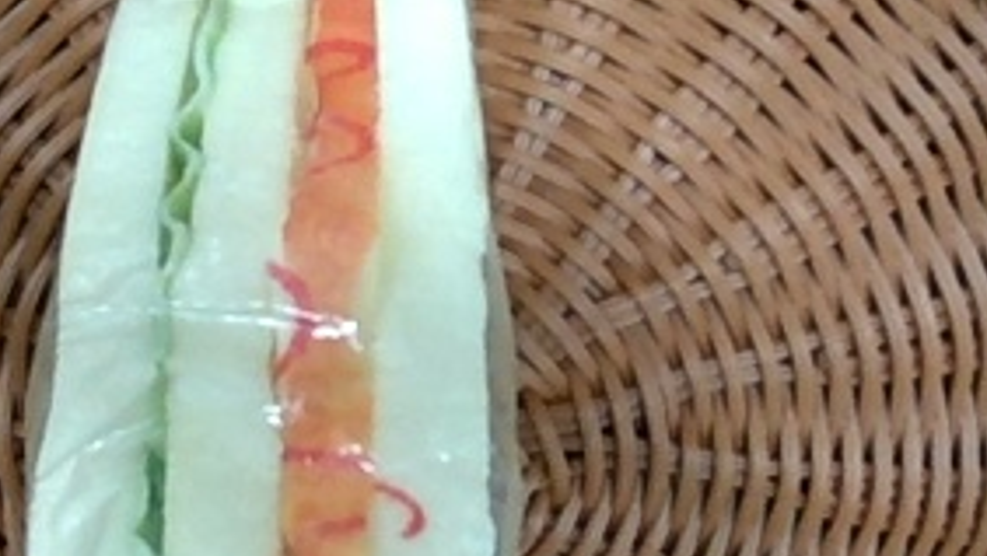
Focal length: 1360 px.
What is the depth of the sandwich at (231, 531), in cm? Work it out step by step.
Actual size ≈ 5.0 cm
Edges: (29, 531), (512, 531)
Size in the image = 512 - 29 = 483 px
Depth = focal length × actual size / size in the image = 1360 × 5.0 / 483 = 14.1 cm
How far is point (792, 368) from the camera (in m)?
0.21
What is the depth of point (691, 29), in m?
0.20
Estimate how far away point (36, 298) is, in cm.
21.5
